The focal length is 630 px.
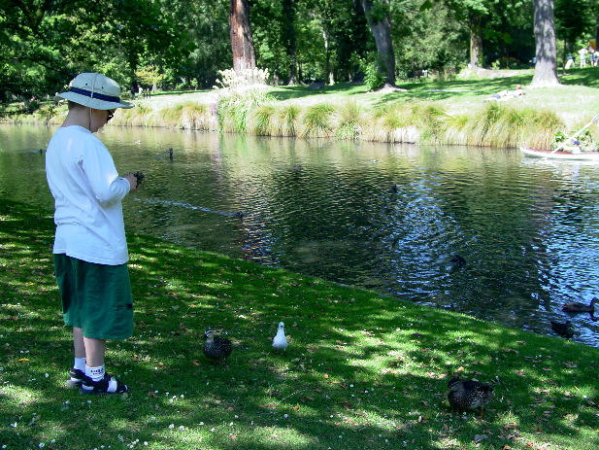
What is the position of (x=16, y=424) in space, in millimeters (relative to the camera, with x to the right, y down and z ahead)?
(-2337, 1640, 5140)

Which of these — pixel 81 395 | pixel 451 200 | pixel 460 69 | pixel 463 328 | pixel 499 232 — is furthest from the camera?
pixel 460 69

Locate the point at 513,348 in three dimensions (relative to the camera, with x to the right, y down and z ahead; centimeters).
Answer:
(306, 177, 899)

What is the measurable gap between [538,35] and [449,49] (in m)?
26.1

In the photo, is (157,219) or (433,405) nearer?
(433,405)

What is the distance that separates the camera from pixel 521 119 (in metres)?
32.4

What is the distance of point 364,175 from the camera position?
2584cm

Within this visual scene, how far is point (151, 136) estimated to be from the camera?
1717 inches

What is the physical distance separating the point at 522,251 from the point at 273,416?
11.5 m

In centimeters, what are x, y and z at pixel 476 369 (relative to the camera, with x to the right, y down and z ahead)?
(226, 185, 803)

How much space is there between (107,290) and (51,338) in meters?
2.30

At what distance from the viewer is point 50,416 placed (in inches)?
210

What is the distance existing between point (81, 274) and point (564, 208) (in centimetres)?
1774

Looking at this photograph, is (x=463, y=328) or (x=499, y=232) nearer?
(x=463, y=328)

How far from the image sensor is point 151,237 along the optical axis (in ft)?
52.0

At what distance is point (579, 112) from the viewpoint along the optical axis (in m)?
31.3

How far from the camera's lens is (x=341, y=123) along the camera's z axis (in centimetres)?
3810

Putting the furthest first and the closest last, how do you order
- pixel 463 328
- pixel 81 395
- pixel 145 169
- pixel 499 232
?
pixel 145 169, pixel 499 232, pixel 463 328, pixel 81 395

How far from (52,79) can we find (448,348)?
38.6 feet

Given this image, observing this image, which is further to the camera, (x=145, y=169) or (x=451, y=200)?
(x=145, y=169)

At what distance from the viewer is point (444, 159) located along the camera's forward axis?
2927 cm

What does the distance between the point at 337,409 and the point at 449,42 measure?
62122 mm

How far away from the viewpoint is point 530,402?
7.17 m
